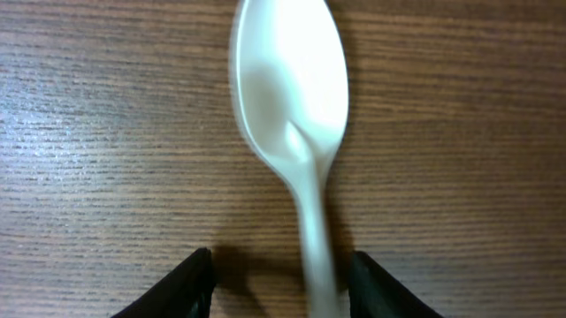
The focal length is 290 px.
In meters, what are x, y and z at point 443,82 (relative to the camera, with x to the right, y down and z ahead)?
(0.058, -0.027, 0.101)

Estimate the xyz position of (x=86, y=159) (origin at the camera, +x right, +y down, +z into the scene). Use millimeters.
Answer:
(-68, 0, 99)

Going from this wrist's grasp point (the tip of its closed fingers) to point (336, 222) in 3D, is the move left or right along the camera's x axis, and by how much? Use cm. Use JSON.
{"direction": "right", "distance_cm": 2.0}

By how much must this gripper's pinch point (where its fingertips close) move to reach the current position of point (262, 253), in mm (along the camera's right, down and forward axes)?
(-6, -2, 5)

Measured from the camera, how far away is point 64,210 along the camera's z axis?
0.099m

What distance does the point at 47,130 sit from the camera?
0.324 ft

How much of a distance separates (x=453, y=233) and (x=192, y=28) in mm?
117

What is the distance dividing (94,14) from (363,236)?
0.122 metres

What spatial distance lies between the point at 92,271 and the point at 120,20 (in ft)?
0.290

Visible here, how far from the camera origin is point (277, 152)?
9.8cm

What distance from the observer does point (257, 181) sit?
0.100 metres

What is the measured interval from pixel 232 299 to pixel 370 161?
0.225 feet

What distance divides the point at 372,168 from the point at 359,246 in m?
0.028

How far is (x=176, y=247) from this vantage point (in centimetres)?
10.0

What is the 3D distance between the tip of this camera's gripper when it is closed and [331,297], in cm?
2.4

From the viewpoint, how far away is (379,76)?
10.0 cm

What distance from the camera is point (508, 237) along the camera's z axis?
101 millimetres

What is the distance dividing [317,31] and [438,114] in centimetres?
5.1

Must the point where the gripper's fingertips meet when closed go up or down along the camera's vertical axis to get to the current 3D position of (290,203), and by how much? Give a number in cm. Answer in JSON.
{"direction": "up", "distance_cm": 1.9}

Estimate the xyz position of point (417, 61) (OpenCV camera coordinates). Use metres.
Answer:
(0.048, -0.034, 0.100)

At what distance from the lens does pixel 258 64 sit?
0.098 m

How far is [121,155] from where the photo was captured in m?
0.099
